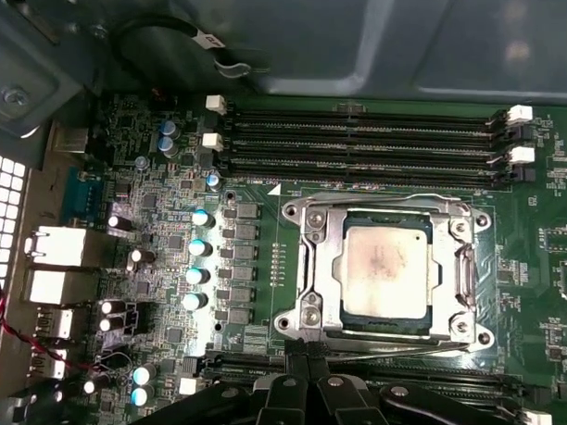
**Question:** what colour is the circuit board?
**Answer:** green

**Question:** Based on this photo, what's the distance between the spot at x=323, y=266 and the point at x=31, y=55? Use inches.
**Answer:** Just about 5.6 inches.

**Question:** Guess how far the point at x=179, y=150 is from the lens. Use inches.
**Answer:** That's 7.8 inches.

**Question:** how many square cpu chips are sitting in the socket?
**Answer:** just one

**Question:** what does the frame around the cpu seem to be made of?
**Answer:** shiny metal

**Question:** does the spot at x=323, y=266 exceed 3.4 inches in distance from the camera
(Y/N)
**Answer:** Y

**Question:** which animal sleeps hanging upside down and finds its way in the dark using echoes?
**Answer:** many bats do that, using echolocation to get around at night.

